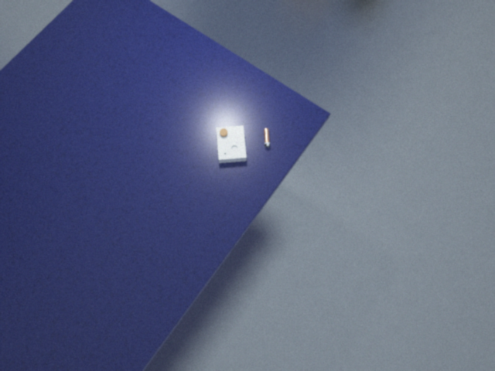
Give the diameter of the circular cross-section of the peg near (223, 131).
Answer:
0.02 m.
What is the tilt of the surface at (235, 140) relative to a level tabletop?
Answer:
0°.
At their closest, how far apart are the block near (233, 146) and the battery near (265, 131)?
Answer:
0.05 m.
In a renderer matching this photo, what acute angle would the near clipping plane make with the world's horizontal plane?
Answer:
18°.
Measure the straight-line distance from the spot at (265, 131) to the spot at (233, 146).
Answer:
0.09 m.
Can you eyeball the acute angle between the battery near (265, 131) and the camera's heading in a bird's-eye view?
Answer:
5°.
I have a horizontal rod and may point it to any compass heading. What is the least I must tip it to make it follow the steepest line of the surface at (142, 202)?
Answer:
0°.
